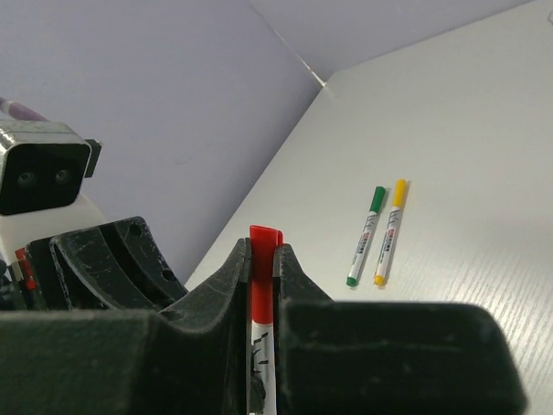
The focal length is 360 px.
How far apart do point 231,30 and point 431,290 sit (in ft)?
2.284

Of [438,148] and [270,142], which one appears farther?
[270,142]

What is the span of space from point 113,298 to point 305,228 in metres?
0.394

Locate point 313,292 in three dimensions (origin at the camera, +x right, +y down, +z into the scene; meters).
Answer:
(0.009, 0.022, 0.091)

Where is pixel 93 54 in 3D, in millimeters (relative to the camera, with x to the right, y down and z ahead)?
(-336, -281, 660)

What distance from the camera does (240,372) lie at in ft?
0.315

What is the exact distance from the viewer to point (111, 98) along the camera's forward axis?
2.233 ft

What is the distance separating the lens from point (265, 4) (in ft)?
2.566

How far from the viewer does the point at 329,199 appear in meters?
0.546

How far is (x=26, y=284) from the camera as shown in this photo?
0.168 metres

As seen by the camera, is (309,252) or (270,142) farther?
(270,142)

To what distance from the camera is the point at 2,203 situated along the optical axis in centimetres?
17.1

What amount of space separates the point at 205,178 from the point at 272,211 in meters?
0.212

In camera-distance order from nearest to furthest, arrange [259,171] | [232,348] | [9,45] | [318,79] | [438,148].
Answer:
[232,348] < [438,148] < [9,45] < [259,171] < [318,79]

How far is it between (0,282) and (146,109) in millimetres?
562

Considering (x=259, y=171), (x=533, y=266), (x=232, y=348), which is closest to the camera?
(x=232, y=348)

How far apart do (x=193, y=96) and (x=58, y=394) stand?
2.577ft

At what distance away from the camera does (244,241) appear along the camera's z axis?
143 millimetres

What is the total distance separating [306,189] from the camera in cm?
61.3

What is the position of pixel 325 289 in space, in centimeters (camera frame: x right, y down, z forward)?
(6.0, 9.9, 43.3)

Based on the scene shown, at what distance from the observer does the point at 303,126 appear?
79.1 cm

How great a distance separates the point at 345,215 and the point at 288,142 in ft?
1.150

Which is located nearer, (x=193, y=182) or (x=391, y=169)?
(x=391, y=169)
